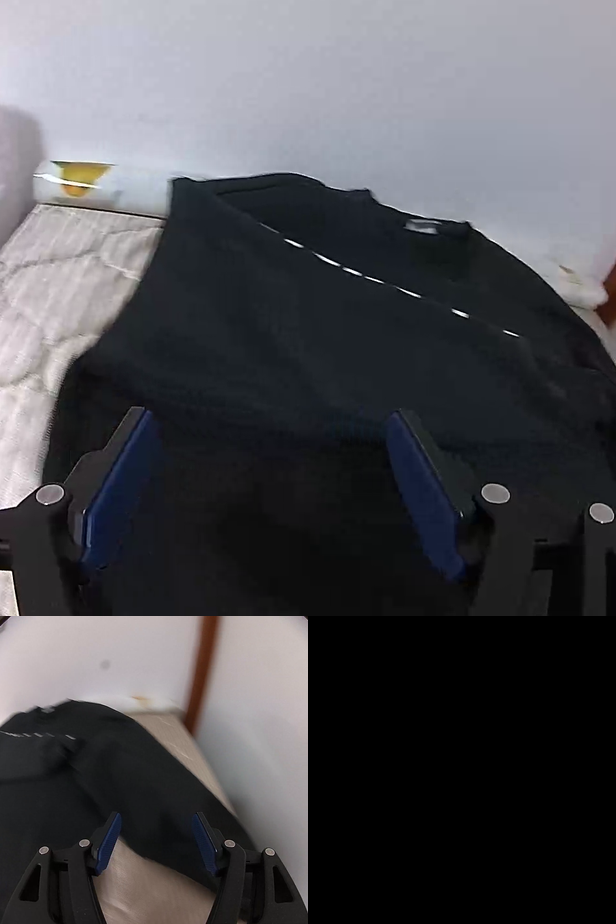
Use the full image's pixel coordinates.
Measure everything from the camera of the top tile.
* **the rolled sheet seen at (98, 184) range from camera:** 36.0 centimeters.
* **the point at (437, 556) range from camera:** 7.0 centimeters.
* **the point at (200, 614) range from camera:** 15.2 centimeters.
